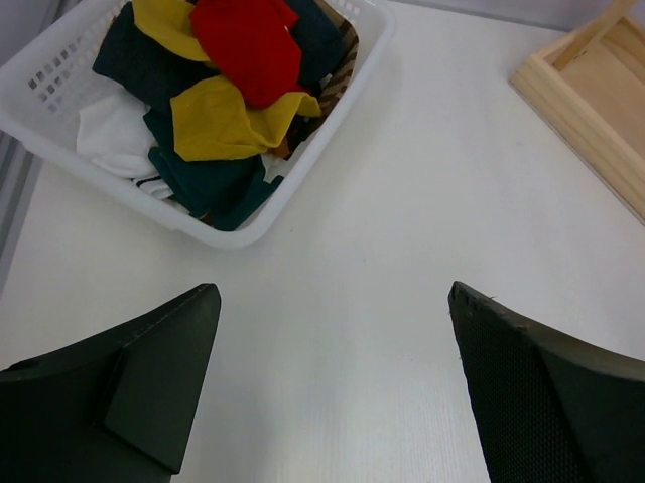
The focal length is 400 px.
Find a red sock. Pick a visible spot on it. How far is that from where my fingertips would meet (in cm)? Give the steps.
Where the fingertips would meet: pixel (330, 292), depth ≈ 14.9 cm
Red sock: pixel (243, 35), depth ≈ 36.5 cm
Forward = object depth − fingertip depth = 36.5 − 14.9 = 21.6 cm
Right of the fingertips ≈ -8.0 cm
Down from the fingertips ≈ -21.2 cm
Distance = √(forward² + right² + down²) = √(21.6² + (-8.0)² + (-21.2)²) = 31.3 cm
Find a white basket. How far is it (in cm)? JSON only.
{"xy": [47, 81], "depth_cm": 35.8}
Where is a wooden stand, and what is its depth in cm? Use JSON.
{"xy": [583, 83], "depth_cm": 60.4}
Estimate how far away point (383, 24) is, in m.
0.435
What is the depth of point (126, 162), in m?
0.393
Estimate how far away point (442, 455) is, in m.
0.377
